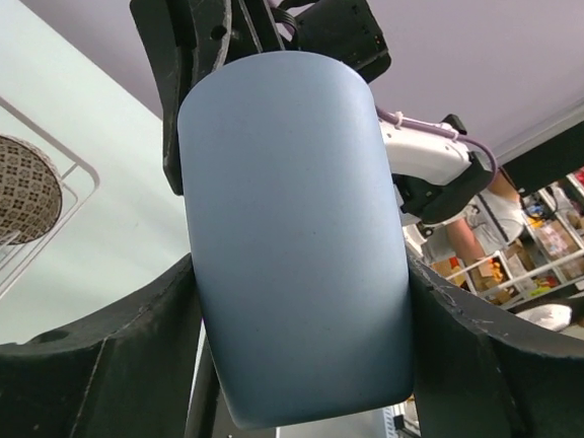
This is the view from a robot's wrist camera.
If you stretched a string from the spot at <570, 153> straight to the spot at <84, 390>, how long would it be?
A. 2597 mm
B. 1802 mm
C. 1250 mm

C

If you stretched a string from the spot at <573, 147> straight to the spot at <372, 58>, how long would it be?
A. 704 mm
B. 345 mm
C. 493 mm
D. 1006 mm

D

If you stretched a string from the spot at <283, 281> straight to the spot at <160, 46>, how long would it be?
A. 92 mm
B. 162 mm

B

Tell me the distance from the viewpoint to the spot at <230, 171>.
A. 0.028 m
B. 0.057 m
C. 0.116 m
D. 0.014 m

C

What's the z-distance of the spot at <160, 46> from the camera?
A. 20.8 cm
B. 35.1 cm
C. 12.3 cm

A

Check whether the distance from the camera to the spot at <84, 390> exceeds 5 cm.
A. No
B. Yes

B

